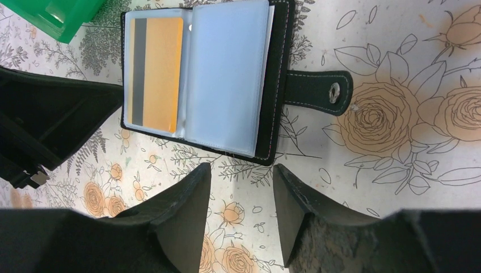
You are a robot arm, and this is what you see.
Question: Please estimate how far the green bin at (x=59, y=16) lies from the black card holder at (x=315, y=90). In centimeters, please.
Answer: 22 centimeters

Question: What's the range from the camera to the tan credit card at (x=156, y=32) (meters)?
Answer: 0.18 meters

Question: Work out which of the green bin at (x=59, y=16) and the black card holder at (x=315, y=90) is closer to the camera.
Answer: the black card holder

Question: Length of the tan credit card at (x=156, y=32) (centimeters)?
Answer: 8 centimeters

